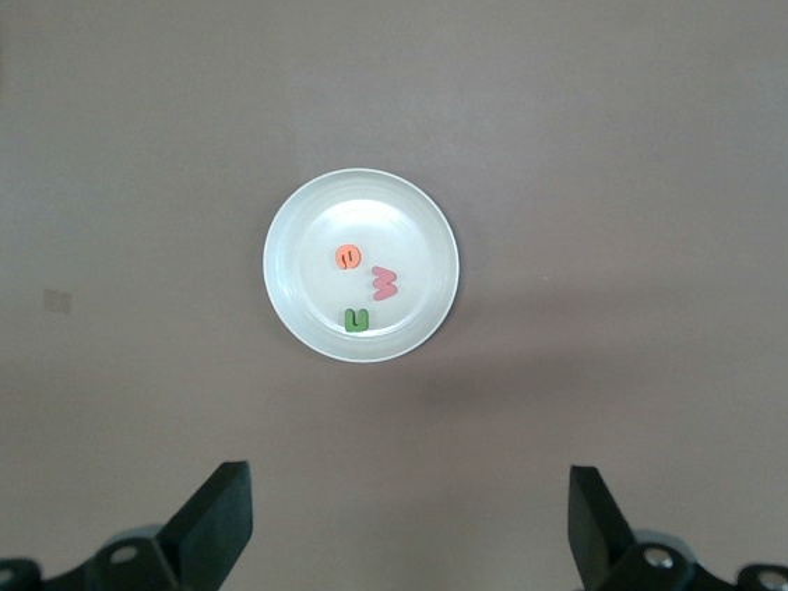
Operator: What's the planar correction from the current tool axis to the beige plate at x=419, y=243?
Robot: Left 0.017 metres, up 0.051 metres.
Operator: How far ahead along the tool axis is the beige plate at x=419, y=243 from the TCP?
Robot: 0.411 metres.
